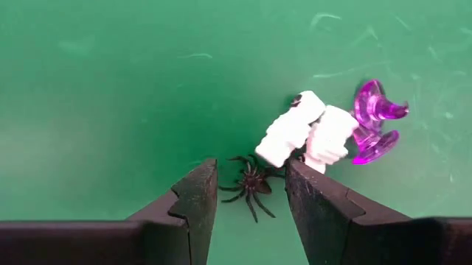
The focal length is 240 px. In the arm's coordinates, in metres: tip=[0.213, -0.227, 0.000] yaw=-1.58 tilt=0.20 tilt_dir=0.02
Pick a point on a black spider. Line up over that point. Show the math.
Black spider: at (251, 182)
Going straight down, the gripper lands at: (257, 168)
Error right in the picture: about -0.003 m
Error up in the picture: about -0.007 m
Picture right, in the arm's axes = (cos(yaw), sin(yaw)) = (cos(-1.58), sin(-1.58)) = (-0.009, -1.000)
Picture up, in the arm's axes = (-sin(yaw), cos(yaw)) = (1.000, -0.009)
Move = error right * picture right + error up * picture up = -0.003 * (-0.009, -1.000) + (-0.007) * (1.000, -0.009) = (-0.007, 0.003) m
Goal = tip + move = (0.213, -0.227) + (-0.007, 0.003) = (0.206, -0.224) m
Length of the move = sqrt((-0.007)^2 + 0.003^2) = 0.008 m
Lined up to begin with (within 0.02 m)? 0.008 < 0.02, so yes
